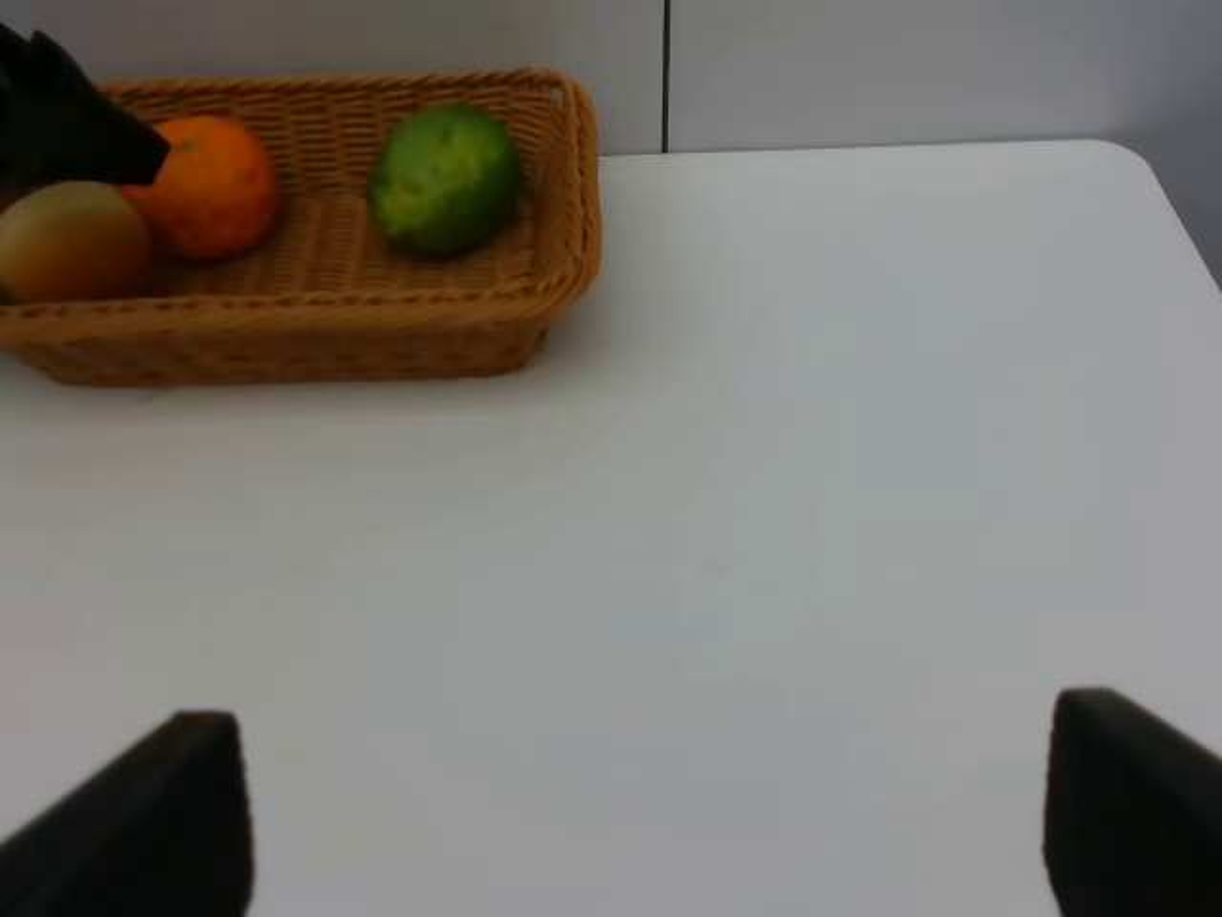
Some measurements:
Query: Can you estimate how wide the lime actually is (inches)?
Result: 2.7
